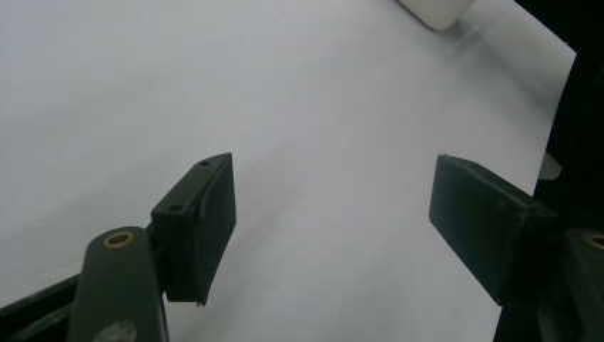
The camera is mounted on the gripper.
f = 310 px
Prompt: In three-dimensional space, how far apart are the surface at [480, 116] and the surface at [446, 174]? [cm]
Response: 22.6

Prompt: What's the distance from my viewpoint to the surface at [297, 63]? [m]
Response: 0.227

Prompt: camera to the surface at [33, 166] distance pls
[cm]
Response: 13.6

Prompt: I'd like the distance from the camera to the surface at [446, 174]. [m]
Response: 0.099

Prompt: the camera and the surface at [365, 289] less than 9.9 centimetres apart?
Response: No.

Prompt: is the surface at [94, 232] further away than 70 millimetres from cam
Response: Yes.

